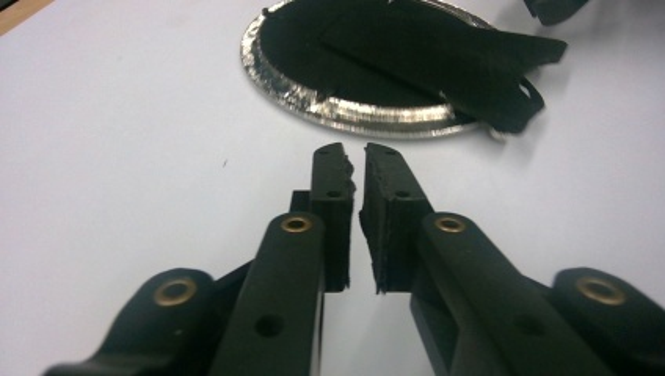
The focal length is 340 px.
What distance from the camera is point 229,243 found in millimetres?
153

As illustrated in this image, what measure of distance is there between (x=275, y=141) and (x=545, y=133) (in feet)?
0.445

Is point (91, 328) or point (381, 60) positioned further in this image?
point (381, 60)

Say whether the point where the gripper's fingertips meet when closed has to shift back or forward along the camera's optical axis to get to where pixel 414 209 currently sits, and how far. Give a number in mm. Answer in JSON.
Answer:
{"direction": "back", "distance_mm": 31}

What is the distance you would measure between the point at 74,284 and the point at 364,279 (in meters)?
0.130

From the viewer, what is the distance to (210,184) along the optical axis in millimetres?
172

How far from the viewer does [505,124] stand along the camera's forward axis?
0.545ft

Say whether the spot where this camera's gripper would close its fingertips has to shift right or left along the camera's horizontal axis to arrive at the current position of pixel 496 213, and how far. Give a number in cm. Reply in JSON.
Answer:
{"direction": "right", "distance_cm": 6.1}

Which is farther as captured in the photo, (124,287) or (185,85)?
(185,85)

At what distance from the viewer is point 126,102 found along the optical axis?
213mm

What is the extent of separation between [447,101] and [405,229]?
0.123m

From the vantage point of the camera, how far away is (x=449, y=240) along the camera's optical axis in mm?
69

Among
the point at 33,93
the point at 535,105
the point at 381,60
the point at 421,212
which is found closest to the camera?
the point at 421,212

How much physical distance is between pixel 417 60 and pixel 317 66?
6.0cm

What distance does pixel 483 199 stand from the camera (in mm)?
151

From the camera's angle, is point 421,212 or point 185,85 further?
point 185,85

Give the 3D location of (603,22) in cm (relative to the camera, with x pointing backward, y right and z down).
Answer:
(-20.2, 16.3, -9.9)

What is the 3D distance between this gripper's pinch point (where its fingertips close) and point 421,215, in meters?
0.033

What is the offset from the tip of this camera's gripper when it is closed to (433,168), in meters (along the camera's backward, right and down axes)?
(-0.050, 0.038, -0.016)

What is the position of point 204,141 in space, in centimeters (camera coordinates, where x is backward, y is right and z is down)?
(-18.8, -7.0, -2.5)

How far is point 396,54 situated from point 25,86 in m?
0.253

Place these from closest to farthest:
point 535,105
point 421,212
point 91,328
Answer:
point 421,212 → point 91,328 → point 535,105

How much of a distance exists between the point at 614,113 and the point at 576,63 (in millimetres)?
39

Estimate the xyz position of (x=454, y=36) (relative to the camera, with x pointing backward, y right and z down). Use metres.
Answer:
(-0.206, 0.075, -0.092)

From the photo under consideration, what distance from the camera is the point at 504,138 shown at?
0.167 metres

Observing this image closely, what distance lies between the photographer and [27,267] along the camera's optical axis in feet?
0.520

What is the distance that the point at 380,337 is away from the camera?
4.96 inches
